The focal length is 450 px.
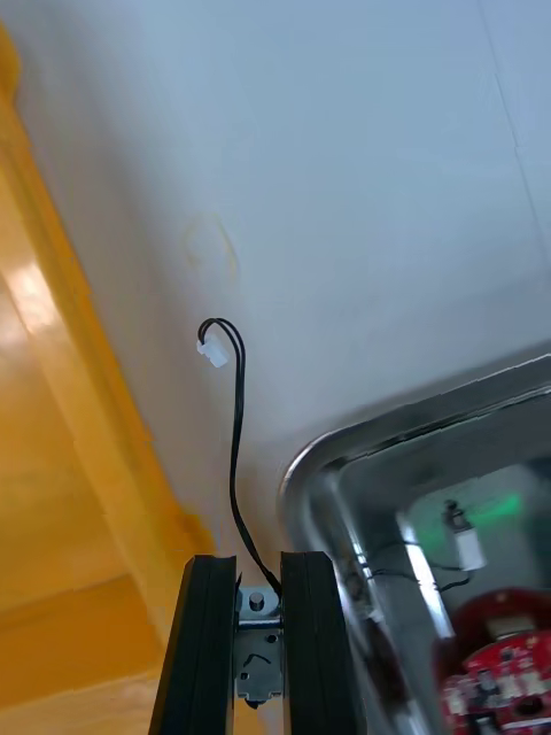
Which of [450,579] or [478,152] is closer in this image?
[478,152]

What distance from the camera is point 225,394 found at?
0.22 metres

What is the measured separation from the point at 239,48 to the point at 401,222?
0.340 ft

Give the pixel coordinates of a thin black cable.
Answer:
[234, 462]

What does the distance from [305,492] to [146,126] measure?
177 mm

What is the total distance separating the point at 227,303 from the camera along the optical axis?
0.21 m

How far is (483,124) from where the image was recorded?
19.6 cm

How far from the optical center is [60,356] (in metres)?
0.15

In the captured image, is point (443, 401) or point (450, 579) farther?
point (450, 579)

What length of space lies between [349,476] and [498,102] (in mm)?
182

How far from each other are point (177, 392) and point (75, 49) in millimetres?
161

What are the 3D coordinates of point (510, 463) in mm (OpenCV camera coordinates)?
(120, 52, 219)

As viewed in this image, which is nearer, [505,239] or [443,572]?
[505,239]

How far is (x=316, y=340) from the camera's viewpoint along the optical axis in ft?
0.71

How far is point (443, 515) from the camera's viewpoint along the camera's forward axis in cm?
22.6

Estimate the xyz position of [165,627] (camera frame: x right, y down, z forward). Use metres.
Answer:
(-0.037, 0.103, 0.170)

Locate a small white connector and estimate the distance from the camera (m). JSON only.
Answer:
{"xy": [212, 353], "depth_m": 0.219}

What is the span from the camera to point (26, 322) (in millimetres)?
153

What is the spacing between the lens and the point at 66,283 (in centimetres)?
15.9
